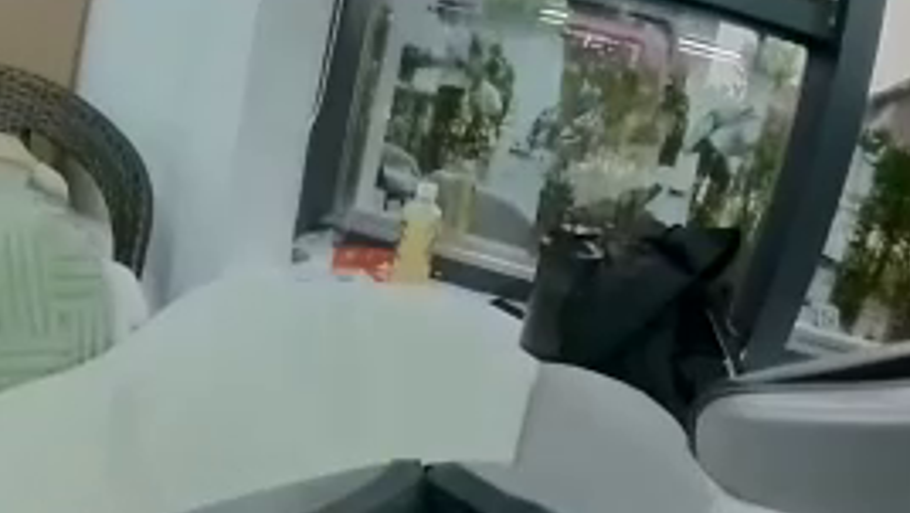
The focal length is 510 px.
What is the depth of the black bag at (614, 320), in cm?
71.5
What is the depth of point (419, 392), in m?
0.521
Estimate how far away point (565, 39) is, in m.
0.961
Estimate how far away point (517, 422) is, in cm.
55.4
